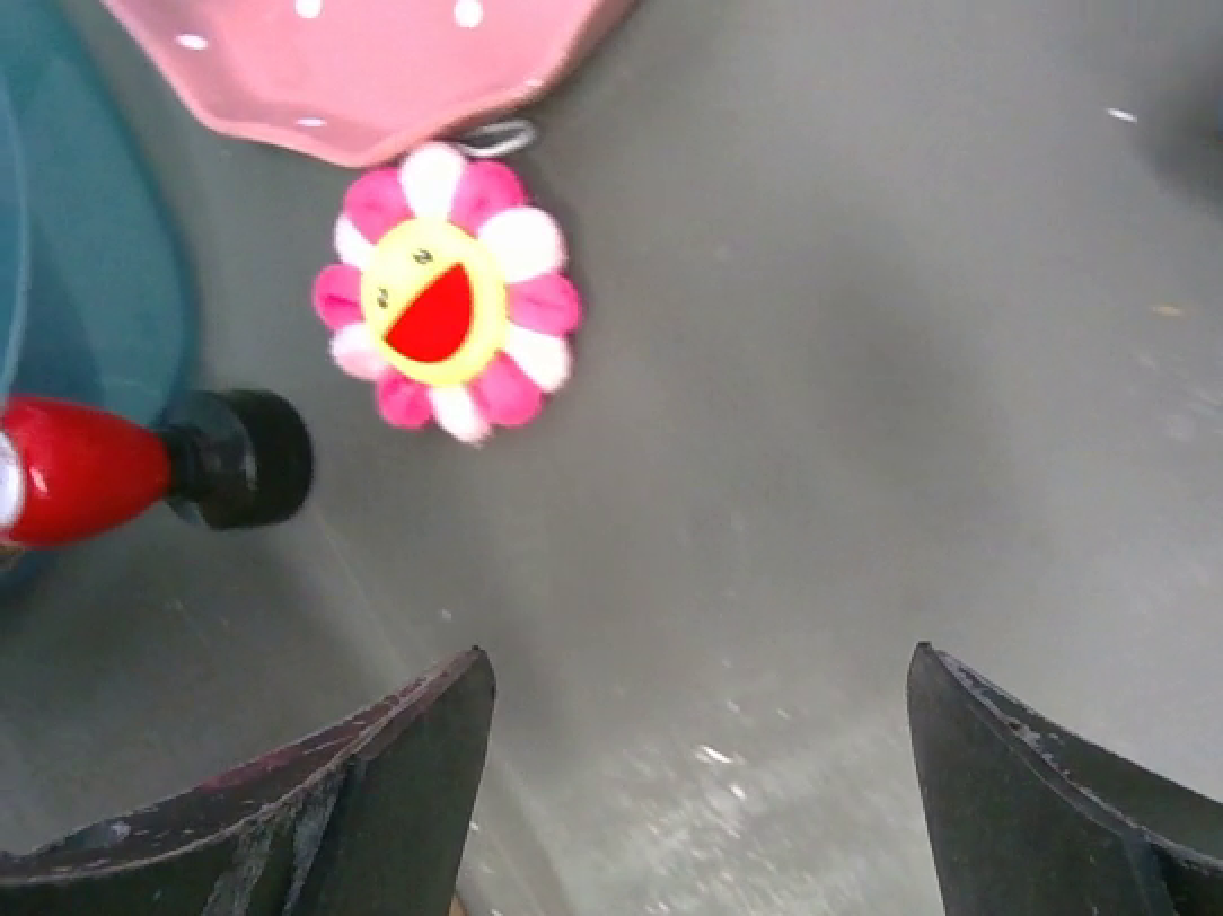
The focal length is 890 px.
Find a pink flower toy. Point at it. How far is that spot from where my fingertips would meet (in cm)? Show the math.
Where the fingertips would meet: pixel (699, 669), depth ≈ 14.9 cm
Pink flower toy: pixel (450, 289), depth ≈ 21.4 cm
Forward = object depth - fingertip depth = 21.4 - 14.9 = 6.5 cm
Right of the fingertips ≈ -6.2 cm
Down from the fingertips ≈ -8.3 cm
Distance = sqrt(forward^2 + right^2 + down^2) = sqrt(6.5^2 + (-6.2)^2 + (-8.3)^2) = 12.2 cm
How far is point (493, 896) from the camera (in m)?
0.26
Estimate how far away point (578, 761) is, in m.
0.24
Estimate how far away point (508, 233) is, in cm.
20.8
